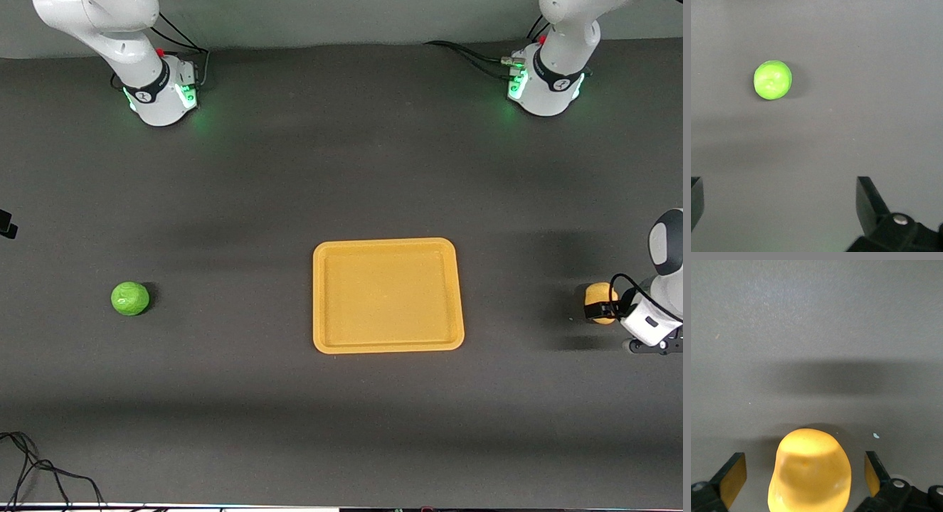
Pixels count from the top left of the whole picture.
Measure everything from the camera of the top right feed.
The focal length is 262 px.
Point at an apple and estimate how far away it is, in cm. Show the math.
Pixel: (772, 79)
Edge pixels: (753, 80), (792, 80)
Size in the image = 792 - 753 = 39 px
Actual size ≈ 7.6 cm
Depth = focal length * actual size / size in the image = 262 * 7.6 / 39 = 51.1 cm
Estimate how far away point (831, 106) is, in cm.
56.9
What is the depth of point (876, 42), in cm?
54.1
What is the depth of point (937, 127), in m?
0.58
